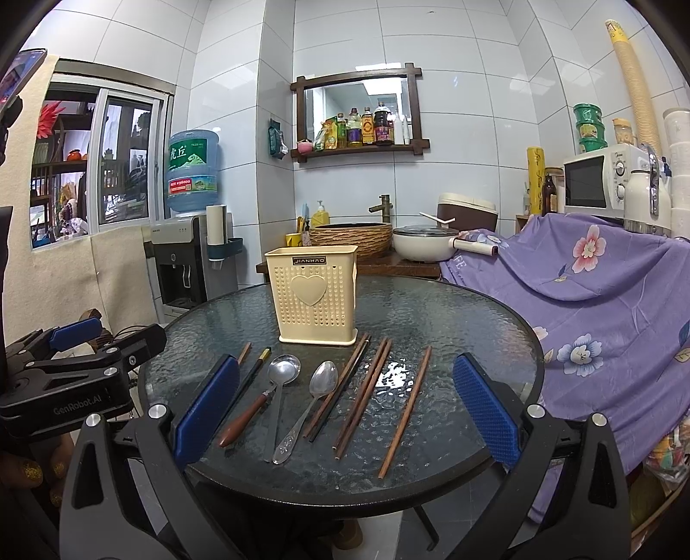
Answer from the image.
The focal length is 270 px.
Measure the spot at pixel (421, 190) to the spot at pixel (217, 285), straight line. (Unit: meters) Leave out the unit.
1.150
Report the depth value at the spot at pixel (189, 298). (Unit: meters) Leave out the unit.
1.097
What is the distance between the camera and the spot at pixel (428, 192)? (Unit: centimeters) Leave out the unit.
134.1
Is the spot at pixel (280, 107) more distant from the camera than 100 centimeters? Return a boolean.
True
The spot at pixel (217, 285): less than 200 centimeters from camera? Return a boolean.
True
